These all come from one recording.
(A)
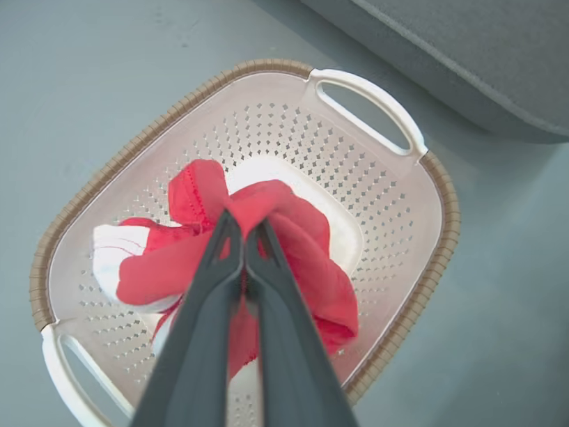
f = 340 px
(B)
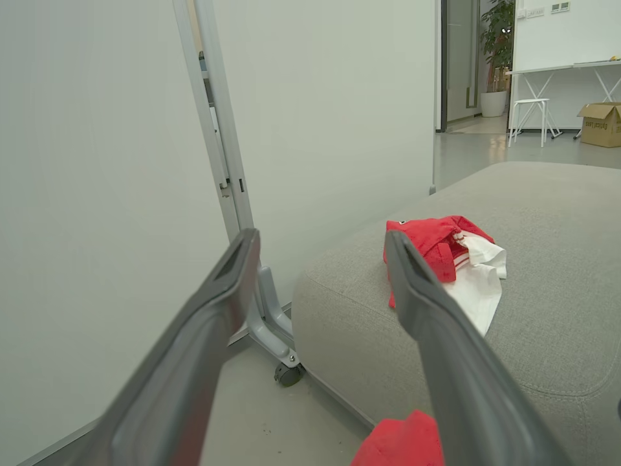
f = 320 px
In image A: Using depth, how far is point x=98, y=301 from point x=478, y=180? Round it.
0.46 m.
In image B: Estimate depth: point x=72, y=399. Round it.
0.65 m.
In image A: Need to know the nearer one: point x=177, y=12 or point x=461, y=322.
Point x=461, y=322.
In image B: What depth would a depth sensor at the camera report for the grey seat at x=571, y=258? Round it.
0.54 m.
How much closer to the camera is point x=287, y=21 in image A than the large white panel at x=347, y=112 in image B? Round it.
0.51 m.
